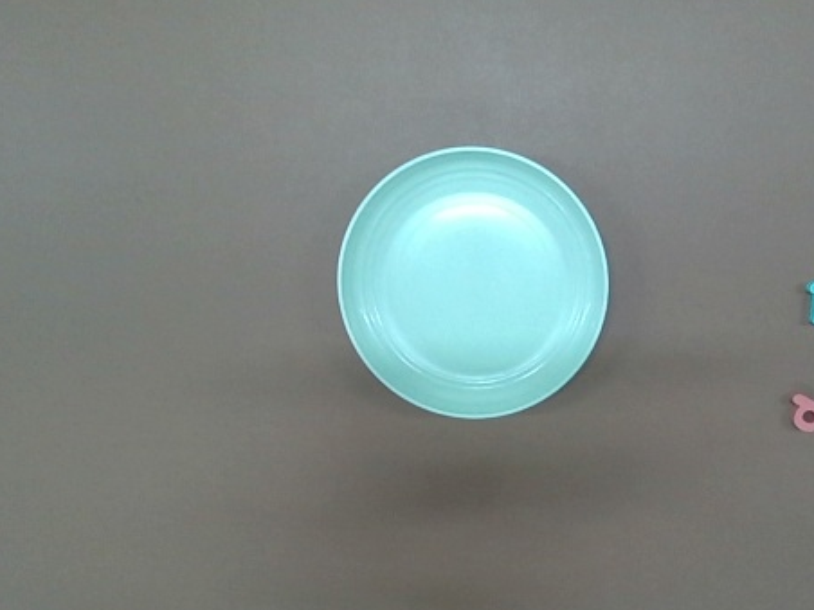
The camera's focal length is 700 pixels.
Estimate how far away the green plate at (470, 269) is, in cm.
51.2
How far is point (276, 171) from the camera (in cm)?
51.4
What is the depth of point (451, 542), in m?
0.584
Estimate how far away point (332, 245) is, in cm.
52.6
